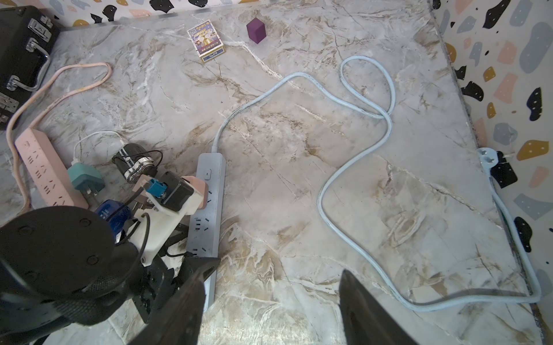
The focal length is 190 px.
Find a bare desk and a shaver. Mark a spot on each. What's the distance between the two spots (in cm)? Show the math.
Bare desk: pixel (284, 185), depth ≈ 34.1 cm
Shaver: pixel (132, 163), depth ≈ 35.2 cm
Difference in the image plane ≈ 27.9 cm
Depth difference = 35.2 - 34.1 = 1.1 cm
Total distance = √(difference in the image plane² + depth difference²) = √(27.9² + 1.1²) = 27.9 cm
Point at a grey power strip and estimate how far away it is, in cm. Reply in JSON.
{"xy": [209, 209], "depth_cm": 31.5}
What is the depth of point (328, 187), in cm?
33.1
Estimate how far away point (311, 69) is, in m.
0.406
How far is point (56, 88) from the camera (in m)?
0.470
